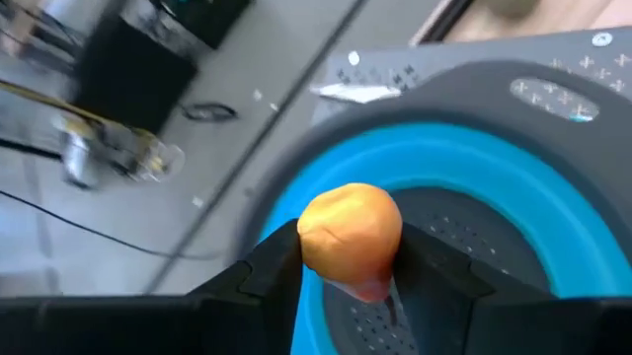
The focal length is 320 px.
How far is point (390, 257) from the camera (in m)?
0.090
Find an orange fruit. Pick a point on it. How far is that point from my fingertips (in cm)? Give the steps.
Where the fingertips would meet: at (348, 236), depth ≈ 11.0 cm
Orange fruit: at (350, 237), depth ≈ 8.5 cm
Ahead = object depth − fingertip depth = 8.5 − 11.0 = -2.5 cm
Right of the fingertips ≈ -0.2 cm
Down from the fingertips ≈ -0.4 cm
Distance = √(ahead² + right² + down²) = √((-2.5)² + (-0.2)² + (-0.4)²) = 2.5 cm
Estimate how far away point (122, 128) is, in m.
2.484
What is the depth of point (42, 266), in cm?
269.9
